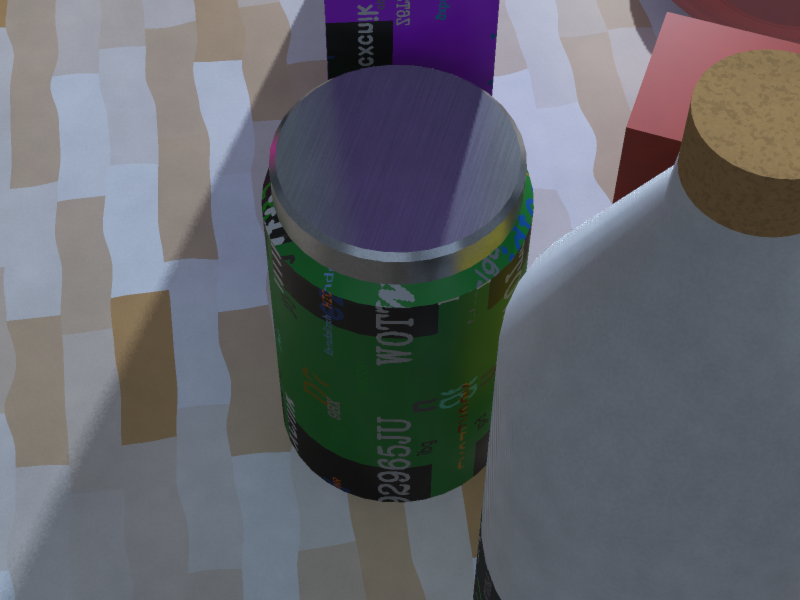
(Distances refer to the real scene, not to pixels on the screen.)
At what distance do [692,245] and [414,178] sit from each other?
197mm

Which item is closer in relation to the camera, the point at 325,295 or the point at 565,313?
the point at 565,313

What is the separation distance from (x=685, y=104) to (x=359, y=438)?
0.614ft

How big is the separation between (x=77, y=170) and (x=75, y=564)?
182 millimetres

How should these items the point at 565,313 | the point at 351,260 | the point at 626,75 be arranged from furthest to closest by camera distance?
1. the point at 626,75
2. the point at 351,260
3. the point at 565,313

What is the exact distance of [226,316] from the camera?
24.87 inches

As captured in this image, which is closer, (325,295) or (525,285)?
(525,285)

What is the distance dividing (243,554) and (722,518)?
0.29 m

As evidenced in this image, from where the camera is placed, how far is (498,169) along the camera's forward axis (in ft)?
1.59

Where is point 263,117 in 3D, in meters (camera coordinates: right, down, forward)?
(-0.058, -0.078, 0.692)

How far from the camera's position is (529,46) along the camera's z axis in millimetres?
717

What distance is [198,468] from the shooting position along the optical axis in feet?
1.94

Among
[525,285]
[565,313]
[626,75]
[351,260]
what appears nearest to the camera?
[565,313]

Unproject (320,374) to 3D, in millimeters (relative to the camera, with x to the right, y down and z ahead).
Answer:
(-26, 24, 524)

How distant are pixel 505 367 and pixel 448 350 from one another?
0.541 ft

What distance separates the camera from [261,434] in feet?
1.97

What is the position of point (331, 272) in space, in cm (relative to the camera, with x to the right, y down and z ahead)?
(-2.0, -0.8, 48.1)

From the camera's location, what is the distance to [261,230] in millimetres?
656

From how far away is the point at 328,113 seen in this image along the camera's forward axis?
49.7 cm

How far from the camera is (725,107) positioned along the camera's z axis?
0.28 m

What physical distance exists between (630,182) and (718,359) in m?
0.34

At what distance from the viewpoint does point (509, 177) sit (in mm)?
482
